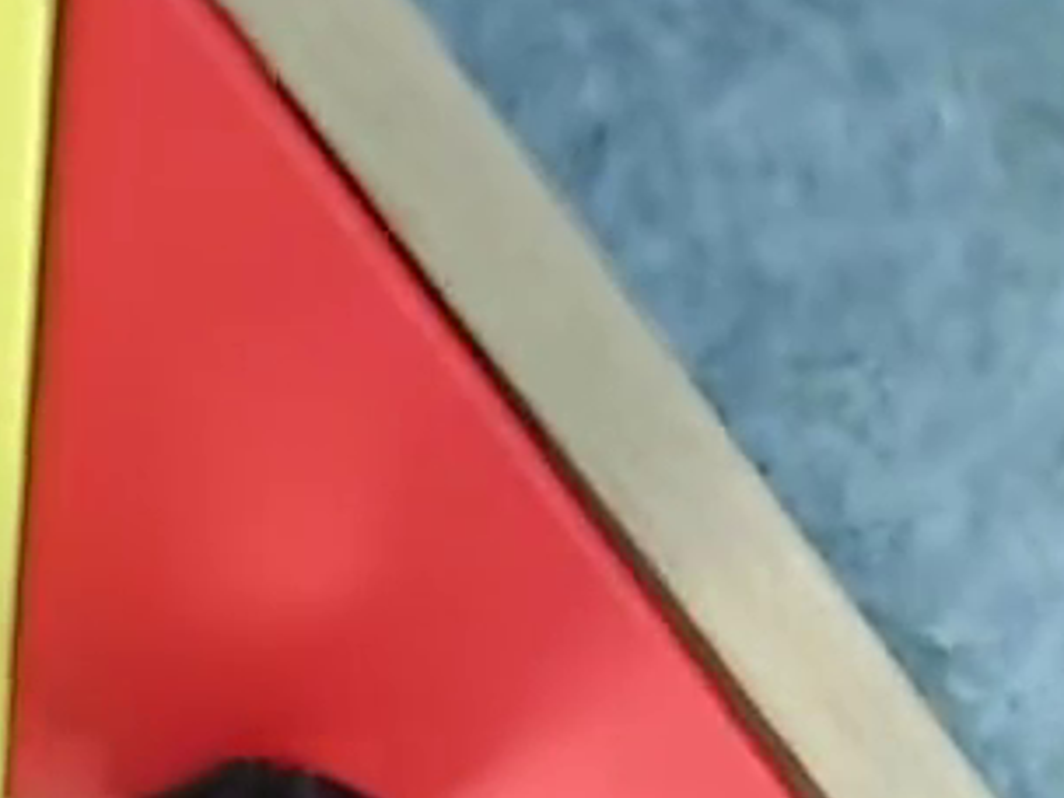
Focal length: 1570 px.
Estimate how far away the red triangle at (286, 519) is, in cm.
11.8
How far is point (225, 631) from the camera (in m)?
0.11
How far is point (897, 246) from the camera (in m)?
0.11
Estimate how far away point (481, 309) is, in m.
0.10
